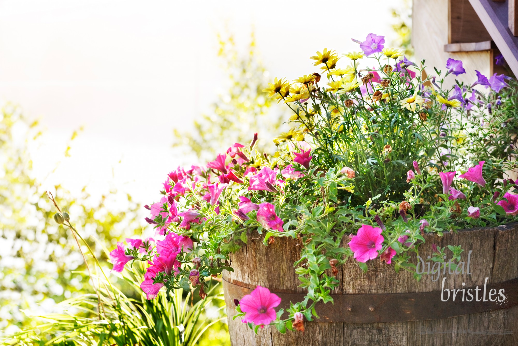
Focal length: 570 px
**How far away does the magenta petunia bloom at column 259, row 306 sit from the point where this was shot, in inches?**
36 inches

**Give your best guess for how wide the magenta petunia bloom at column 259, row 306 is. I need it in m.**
0.07 meters

